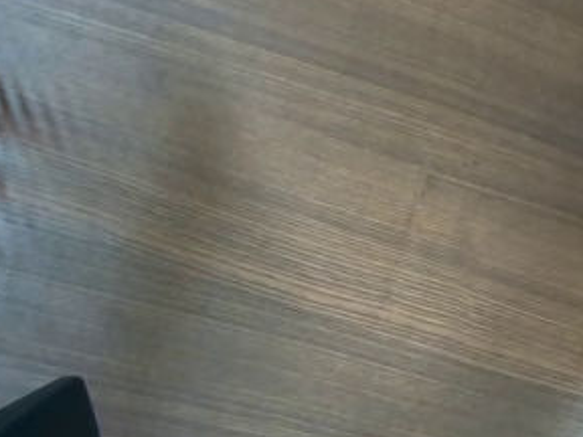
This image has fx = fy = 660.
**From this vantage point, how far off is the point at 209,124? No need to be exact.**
Somewhere near 39cm.

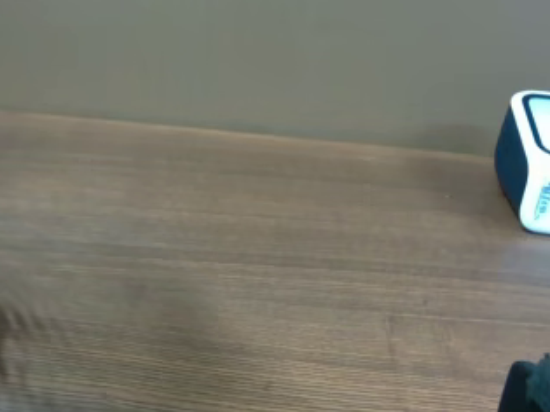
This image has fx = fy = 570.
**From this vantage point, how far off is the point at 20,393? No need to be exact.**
Somewhere near 29cm.

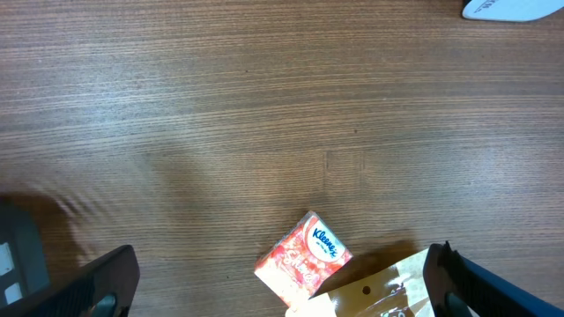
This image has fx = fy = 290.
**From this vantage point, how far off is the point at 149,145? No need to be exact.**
Somewhere near 26cm.

